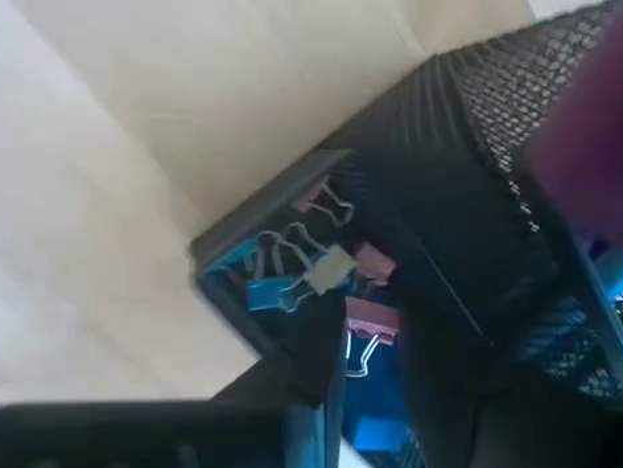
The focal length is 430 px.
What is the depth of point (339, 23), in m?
0.135
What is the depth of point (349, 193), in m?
0.124
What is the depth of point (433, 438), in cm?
7.9
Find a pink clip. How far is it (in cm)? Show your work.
Location: (376, 266)
Edges: (357, 253), (389, 276)
Apparent size = √((389 - 357)² + (276 - 253)²) = 39 px
True size ≈ 1.1 cm
Distance from the camera = focal length × true size / apparent size = 430 × 1.1 / 39 = 12.1 cm
